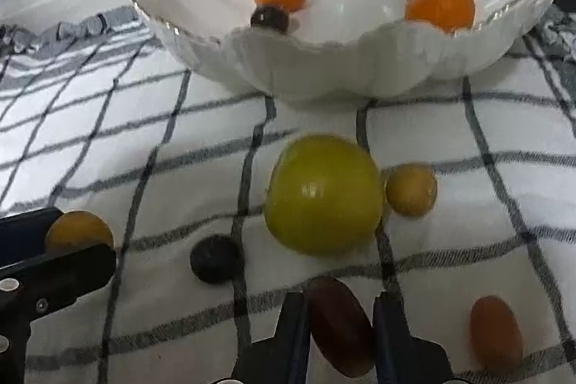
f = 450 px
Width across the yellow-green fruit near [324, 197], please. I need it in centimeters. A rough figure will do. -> 4 centimeters
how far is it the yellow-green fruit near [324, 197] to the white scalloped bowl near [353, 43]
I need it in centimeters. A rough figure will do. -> 7 centimeters
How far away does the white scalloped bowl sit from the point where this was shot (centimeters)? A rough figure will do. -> 18 centimeters
